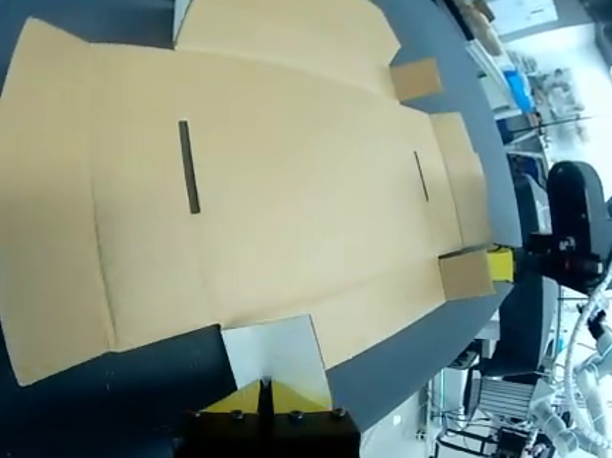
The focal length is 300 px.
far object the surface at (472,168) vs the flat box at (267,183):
surface at (472,168)
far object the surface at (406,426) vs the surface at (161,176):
surface at (406,426)
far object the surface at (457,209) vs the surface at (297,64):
surface at (457,209)
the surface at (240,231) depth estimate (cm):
13.1
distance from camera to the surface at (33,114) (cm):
7.9
